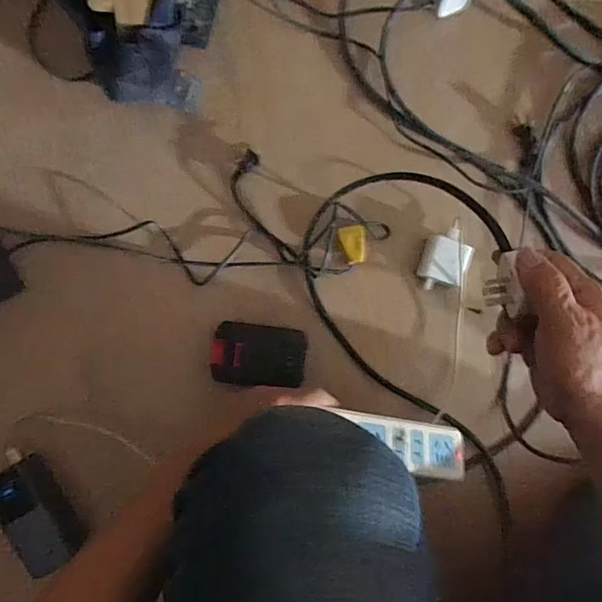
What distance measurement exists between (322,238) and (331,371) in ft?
0.58

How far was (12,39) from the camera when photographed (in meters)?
0.64

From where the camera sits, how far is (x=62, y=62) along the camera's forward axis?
63.6cm

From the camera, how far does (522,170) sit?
0.67 metres

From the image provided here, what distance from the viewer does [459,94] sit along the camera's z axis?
67.4 centimetres

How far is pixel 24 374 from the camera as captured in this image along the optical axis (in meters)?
0.60

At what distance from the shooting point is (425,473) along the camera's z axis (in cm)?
49.8

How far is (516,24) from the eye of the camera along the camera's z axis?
684 millimetres

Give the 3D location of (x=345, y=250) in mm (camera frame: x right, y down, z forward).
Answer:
(58, -66, 621)

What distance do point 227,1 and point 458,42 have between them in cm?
32.8

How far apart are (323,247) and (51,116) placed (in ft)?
1.32

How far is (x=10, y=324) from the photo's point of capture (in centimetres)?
60.4

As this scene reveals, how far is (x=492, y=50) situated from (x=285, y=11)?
298 mm

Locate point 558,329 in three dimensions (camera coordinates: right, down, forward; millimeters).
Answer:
(175, 19, 325)

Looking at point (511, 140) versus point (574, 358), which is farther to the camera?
point (511, 140)

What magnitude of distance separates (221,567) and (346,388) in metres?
0.36

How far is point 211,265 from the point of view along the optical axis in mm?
620

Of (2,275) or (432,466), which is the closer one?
(432,466)

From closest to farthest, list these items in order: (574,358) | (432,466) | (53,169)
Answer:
(574,358), (432,466), (53,169)

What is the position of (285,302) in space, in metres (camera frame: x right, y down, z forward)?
(-0.020, 0.001, 0.633)

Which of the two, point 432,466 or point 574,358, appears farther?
point 432,466

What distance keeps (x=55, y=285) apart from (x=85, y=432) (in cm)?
19.3

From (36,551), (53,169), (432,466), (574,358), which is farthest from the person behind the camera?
(53,169)
